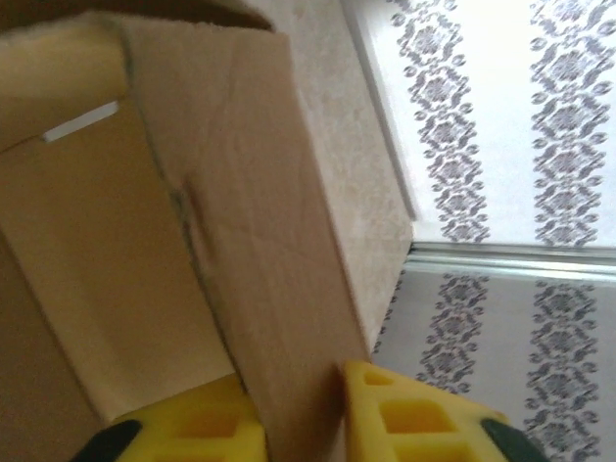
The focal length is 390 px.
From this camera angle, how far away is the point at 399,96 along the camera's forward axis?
486 millimetres

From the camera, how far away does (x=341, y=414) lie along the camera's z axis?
84mm

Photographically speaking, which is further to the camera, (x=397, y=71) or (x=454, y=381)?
(x=454, y=381)

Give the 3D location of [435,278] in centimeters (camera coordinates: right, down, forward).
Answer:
(20.9, 7.8, 63.3)

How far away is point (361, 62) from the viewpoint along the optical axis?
454 millimetres

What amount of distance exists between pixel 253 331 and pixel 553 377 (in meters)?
0.523

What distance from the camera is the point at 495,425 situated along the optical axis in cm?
6.2

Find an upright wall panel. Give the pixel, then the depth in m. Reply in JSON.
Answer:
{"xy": [259, 240], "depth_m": 0.070}

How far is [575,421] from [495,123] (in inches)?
13.76

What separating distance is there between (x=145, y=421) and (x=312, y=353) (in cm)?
3.3

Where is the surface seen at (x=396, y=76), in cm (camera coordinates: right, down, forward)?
(10.8, -18.9, 47.1)

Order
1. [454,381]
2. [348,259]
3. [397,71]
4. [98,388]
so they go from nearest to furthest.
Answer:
[98,388] → [348,259] → [397,71] → [454,381]

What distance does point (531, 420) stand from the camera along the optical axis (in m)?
0.436

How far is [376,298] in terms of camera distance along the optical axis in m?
0.494

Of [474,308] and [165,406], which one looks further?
[474,308]

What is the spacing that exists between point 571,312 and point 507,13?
38.0cm

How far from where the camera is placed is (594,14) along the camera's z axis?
35.4 cm

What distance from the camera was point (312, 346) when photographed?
0.079m
